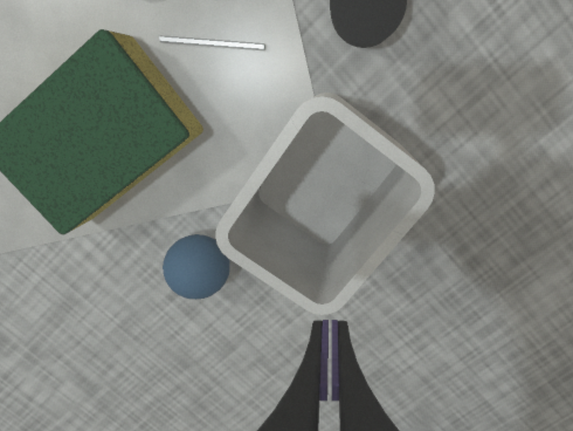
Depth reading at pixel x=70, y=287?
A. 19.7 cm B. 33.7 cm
B
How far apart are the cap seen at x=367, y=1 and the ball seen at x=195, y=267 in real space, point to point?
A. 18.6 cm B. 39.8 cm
A
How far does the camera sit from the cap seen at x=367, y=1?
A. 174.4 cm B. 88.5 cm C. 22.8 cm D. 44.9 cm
C
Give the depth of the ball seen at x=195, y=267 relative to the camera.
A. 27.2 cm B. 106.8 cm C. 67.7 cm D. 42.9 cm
A
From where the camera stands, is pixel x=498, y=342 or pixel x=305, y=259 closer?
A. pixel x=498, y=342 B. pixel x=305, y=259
B
